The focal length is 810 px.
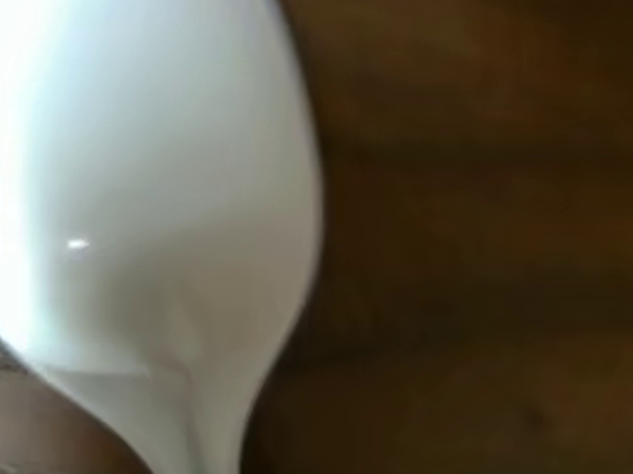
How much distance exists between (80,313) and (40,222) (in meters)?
0.011

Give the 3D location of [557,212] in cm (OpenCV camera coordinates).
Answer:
(2.6, -0.3, 9.3)

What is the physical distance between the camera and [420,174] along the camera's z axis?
0.291 feet

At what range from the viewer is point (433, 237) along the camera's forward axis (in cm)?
9.0

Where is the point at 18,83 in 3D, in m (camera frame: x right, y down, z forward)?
(-0.029, -0.015, 0.078)

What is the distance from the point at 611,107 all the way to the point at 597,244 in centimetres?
1.5

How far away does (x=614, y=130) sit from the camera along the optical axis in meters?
0.092

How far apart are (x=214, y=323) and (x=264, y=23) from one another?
3.1 centimetres

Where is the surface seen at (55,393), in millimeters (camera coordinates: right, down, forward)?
(-29, 17, 85)

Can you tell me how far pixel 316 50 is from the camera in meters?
0.084

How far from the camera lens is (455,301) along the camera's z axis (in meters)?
0.092

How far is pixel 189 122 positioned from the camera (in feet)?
0.269

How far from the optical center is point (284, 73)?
8.3 centimetres

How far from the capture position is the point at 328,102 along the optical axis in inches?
3.36

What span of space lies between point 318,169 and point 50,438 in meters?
0.042

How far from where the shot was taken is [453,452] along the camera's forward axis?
96mm

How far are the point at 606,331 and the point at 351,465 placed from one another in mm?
33

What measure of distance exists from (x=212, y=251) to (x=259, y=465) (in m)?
0.026
